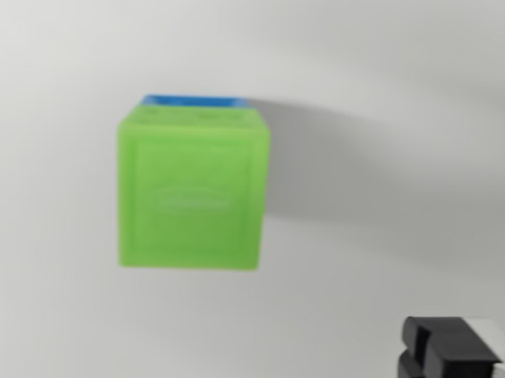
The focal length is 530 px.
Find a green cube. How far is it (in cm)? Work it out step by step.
Location: (193, 152)
Endpoints: (119, 180), (264, 184)
Span in pixels = sqrt((264 - 119)^2 + (184 - 180)^2) = 145 px
Real span ≈ 5.2 cm
Distance = focal length * real span / span in pixels = 530 * 5.2 / 145 = 19.0 cm
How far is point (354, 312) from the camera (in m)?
0.319
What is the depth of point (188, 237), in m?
0.195
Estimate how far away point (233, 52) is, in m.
0.276
